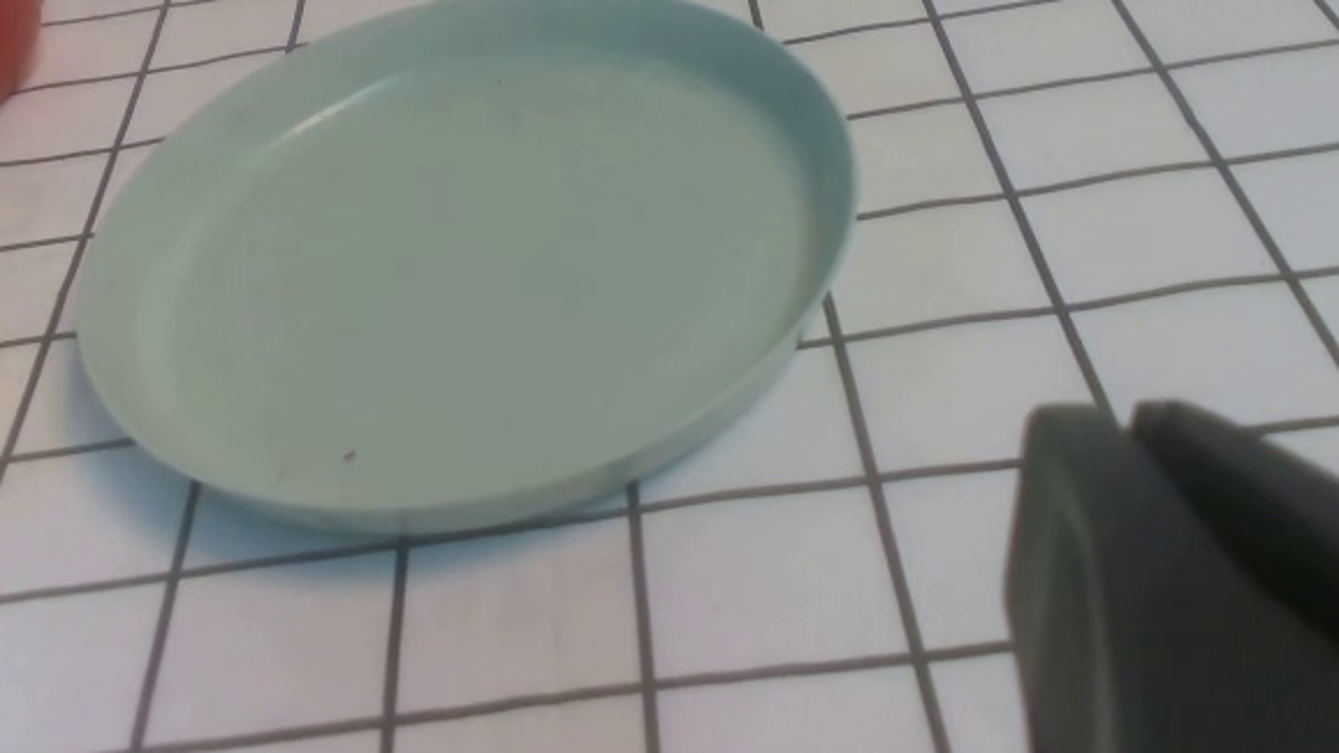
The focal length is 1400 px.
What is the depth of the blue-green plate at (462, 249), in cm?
34.6
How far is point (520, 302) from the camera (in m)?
0.36
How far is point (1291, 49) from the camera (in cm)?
39.0
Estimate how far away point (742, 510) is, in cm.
30.1
